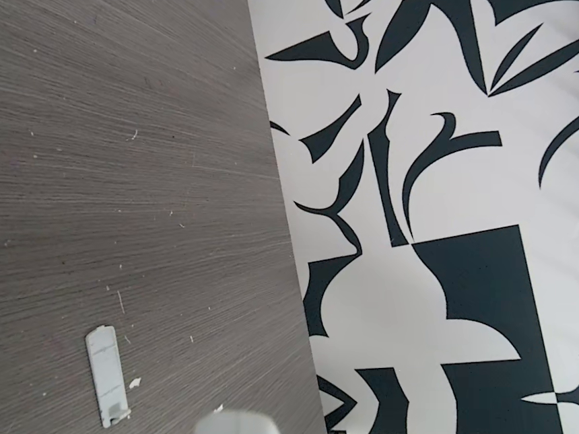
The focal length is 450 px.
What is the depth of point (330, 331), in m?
0.717
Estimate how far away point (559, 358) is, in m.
0.578
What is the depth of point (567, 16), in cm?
56.1
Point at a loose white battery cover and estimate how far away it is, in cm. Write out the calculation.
Pixel: (108, 375)
Edges: (98, 326), (117, 422)
Size in the image = √((117 - 98)² + (422 - 326)²) = 98 px
Real size ≈ 6.3 cm
Depth = focal length × real size / size in the image = 450 × 6.3 / 98 = 28.9 cm
